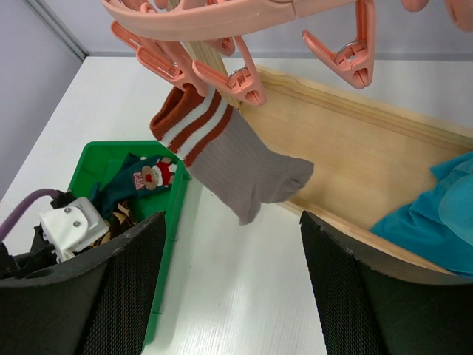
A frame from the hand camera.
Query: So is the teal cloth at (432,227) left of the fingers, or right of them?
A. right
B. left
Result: A
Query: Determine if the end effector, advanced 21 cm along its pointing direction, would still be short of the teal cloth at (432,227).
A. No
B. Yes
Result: A
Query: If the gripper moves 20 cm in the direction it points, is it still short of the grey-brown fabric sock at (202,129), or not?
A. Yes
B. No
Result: B
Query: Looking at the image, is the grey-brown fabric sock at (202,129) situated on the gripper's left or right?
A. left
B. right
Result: A
